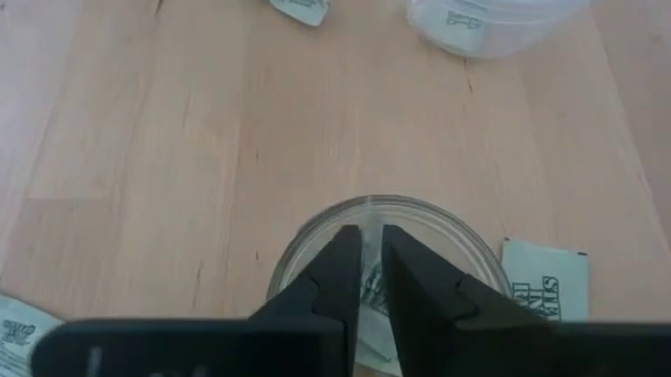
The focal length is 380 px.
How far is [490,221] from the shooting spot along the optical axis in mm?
164

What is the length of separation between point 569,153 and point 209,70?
179 mm

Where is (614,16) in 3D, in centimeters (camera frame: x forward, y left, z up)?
(20.8, -15.3, 9.4)

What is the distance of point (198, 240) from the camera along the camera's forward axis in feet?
0.526

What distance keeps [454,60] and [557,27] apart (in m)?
0.063

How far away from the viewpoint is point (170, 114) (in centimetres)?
18.3

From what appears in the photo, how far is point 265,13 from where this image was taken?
20.8 centimetres

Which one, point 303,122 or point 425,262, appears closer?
point 425,262

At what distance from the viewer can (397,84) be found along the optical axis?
0.624 feet

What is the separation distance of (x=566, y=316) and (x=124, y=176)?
19.5 centimetres

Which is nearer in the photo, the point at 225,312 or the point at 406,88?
the point at 225,312

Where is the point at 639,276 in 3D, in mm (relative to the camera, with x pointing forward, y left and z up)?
(156, -125, -36)

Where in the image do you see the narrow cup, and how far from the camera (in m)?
(474, 24), 0.167 m

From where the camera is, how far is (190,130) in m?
0.180

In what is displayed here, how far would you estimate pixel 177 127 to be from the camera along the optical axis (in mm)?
181

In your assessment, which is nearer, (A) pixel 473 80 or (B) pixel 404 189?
(B) pixel 404 189

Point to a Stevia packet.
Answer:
(373, 290)

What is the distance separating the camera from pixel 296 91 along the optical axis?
188 millimetres

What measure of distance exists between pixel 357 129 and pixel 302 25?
7.1 cm
